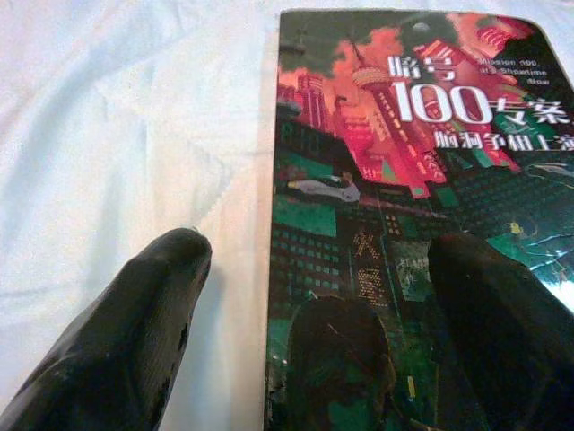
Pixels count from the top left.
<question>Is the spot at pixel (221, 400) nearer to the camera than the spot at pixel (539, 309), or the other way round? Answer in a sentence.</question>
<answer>The spot at pixel (539, 309) sits closer.</answer>
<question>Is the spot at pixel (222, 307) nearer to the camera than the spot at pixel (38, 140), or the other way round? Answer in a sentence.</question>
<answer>The spot at pixel (222, 307) sits closer.</answer>
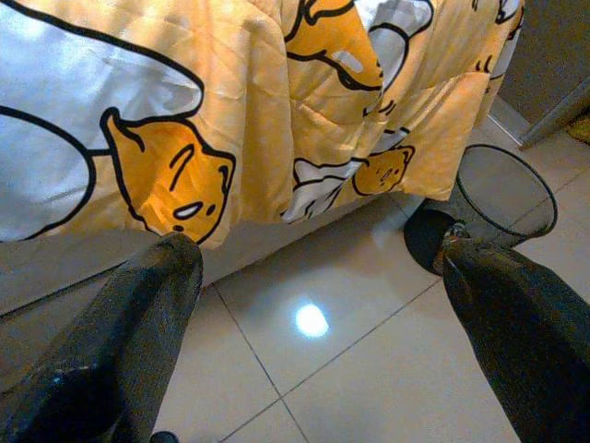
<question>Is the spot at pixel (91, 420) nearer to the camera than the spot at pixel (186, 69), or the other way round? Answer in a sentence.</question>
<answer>The spot at pixel (91, 420) sits closer.</answer>
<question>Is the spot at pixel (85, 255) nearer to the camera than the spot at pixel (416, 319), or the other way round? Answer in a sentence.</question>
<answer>The spot at pixel (85, 255) sits closer.</answer>
